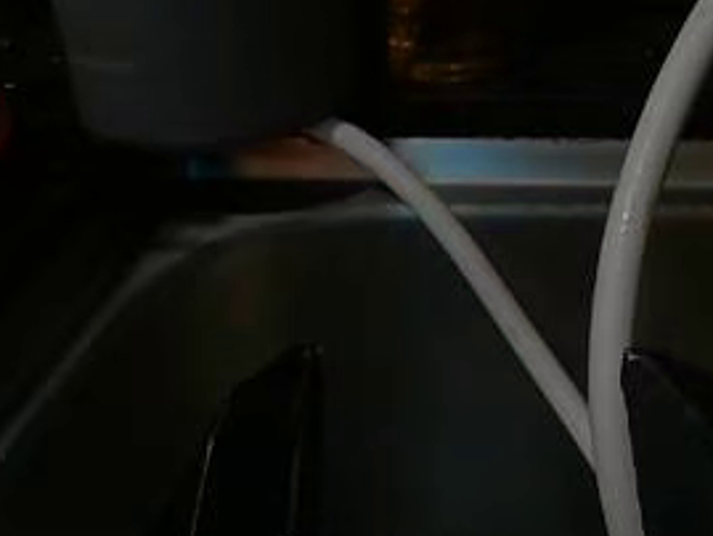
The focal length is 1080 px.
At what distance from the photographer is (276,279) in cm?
40.0

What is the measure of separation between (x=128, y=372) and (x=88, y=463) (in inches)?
1.39

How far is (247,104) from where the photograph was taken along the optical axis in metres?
0.382

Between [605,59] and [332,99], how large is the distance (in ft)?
0.387

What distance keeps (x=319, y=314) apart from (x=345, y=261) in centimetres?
2.2

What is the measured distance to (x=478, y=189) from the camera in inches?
15.85

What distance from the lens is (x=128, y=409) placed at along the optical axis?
0.358m

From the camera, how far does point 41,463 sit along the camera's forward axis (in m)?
0.313

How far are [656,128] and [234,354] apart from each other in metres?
0.191

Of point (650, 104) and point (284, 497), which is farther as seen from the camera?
point (650, 104)

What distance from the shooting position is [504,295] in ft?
1.301

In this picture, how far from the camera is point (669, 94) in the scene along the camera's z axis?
26.4cm

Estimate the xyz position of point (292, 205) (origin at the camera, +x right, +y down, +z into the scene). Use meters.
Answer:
(-0.024, -0.024, 0.408)

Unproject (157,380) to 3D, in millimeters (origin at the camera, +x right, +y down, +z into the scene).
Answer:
(-69, 38, 373)

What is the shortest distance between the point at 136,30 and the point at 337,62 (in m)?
0.076

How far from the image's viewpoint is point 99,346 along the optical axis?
0.349 meters

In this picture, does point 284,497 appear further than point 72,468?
No

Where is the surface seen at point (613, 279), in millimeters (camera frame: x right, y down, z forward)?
(63, 3, 260)

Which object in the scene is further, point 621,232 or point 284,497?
point 621,232

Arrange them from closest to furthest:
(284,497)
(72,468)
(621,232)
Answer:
(284,497)
(621,232)
(72,468)

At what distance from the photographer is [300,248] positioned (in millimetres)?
401

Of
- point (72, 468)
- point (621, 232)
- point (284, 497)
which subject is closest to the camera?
point (284, 497)
